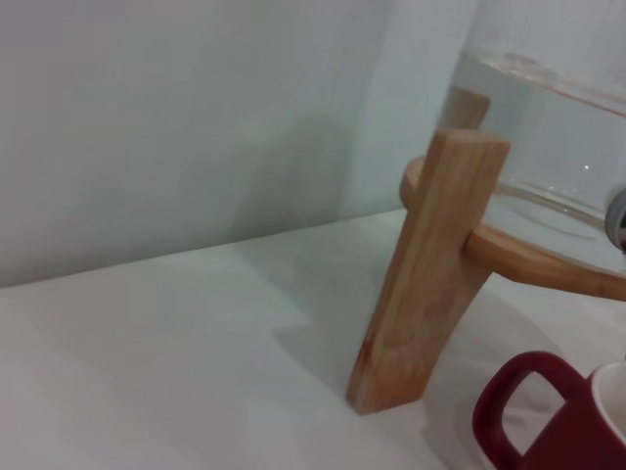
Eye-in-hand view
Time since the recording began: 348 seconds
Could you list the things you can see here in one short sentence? I can see a wooden stand holding a clear container, part of a red mug, a white surface and a pale wall.
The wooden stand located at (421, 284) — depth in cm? Measured from the camera, the wooden stand located at (421, 284) is 25.9 centimetres away.
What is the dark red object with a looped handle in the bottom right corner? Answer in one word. Mug
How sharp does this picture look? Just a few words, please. Slightly blurry and soft
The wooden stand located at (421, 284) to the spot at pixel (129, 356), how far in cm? A string stretched from the wooden stand located at (421, 284) to the spot at pixel (129, 356) would measure 14.0 centimetres.
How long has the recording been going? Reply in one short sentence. The recording has been going for 348 seconds.
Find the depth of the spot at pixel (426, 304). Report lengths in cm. Looking through the camera, the spot at pixel (426, 304) is about 26.7 centimetres away.
